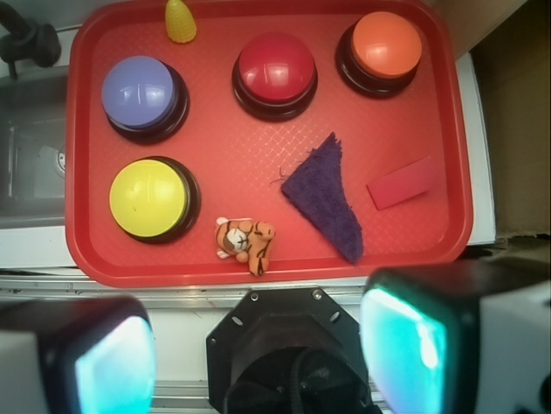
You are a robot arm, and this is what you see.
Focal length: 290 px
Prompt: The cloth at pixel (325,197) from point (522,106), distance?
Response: ~23.5 centimetres

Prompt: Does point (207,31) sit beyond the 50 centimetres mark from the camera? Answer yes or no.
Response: no

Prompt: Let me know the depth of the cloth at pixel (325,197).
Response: ~27.1 centimetres

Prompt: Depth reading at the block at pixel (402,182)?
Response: ~27.9 centimetres

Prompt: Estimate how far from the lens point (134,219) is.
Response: ~24.9 centimetres

